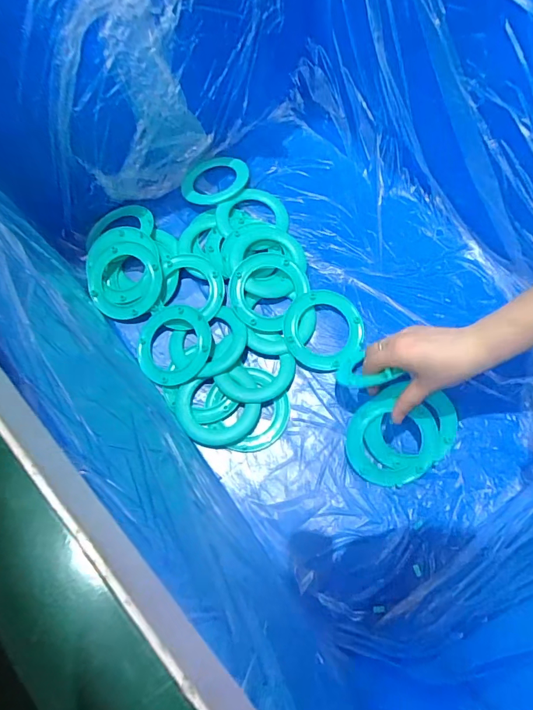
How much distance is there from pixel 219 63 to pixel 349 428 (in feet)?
1.669

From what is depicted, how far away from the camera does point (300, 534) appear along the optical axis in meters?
0.473

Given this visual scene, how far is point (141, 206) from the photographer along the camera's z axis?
24.82 inches

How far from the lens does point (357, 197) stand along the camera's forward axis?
633 millimetres

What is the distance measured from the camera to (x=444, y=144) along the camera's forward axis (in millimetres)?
565

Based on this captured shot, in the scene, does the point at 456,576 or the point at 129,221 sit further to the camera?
the point at 129,221

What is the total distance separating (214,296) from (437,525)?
0.394 metres

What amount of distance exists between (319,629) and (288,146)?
661 mm

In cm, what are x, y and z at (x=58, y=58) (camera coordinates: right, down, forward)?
(-21.8, -31.1, 43.4)

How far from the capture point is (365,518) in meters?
0.480

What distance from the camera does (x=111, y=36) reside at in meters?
0.448

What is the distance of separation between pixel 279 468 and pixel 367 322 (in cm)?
22.3

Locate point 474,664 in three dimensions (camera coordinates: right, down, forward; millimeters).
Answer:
(146, 217, 290)

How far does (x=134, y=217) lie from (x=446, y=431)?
1.719ft

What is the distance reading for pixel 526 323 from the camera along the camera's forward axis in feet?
1.218

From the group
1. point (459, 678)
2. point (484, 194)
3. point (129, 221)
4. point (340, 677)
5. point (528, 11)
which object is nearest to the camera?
point (459, 678)

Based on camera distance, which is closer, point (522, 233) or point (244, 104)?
point (522, 233)

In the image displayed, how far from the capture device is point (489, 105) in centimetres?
47.0

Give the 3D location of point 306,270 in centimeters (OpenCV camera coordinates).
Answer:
(5.6, -11.8, 57.7)

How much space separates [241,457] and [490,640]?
0.295 metres

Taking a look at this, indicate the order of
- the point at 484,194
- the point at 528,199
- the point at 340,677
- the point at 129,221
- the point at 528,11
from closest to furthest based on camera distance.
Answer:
the point at 340,677 → the point at 528,11 → the point at 528,199 → the point at 484,194 → the point at 129,221

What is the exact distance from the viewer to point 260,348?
0.548m

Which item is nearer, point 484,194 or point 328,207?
point 484,194
